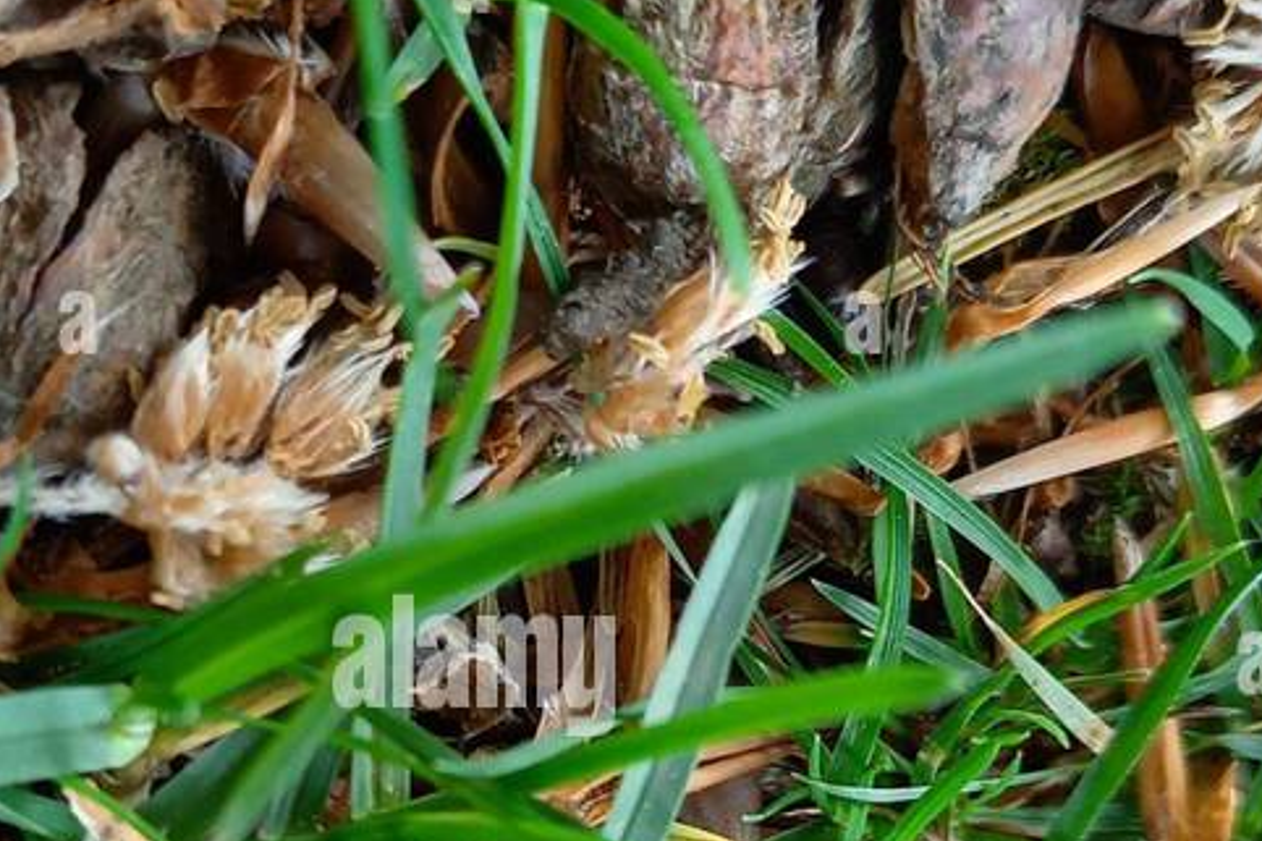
Prompt: Quick check: width of the dried flower head at (252, 441)?
Response: 1.3 centimeters.

Prompt: From the camera, how far is the dried flower head at (252, 441)?
Response: 11.2 centimeters.

